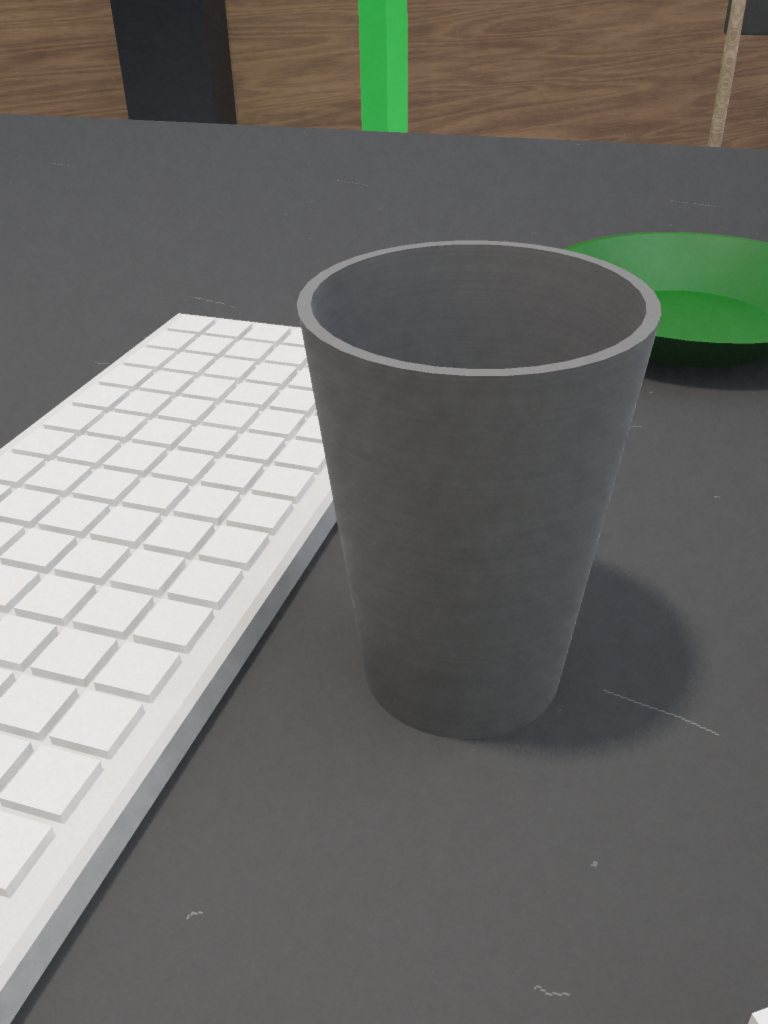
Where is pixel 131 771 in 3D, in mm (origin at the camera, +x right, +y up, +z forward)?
(-59, -60, 218)

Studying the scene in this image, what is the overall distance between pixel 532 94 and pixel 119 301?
2.85 metres

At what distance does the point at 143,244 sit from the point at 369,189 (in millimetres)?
181

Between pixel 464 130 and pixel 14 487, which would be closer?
pixel 14 487

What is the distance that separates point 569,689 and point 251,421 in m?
0.17

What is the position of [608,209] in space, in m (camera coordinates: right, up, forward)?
(0.150, 0.202, 0.626)

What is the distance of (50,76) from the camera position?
2316 millimetres

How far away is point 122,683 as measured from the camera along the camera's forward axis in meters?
0.24

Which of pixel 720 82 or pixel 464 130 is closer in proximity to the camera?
pixel 720 82

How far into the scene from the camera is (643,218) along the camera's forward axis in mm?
608

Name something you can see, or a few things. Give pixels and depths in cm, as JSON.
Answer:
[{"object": "plate", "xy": [698, 293], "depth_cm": 48.7}]

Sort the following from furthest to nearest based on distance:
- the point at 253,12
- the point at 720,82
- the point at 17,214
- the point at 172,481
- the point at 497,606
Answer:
1. the point at 253,12
2. the point at 720,82
3. the point at 17,214
4. the point at 172,481
5. the point at 497,606

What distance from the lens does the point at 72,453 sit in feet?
1.10

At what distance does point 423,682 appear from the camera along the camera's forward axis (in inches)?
9.14

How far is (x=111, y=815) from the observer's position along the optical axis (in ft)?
0.69

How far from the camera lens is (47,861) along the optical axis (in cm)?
19.8

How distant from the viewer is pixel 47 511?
12.11 inches

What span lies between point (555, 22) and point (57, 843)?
320.7 centimetres
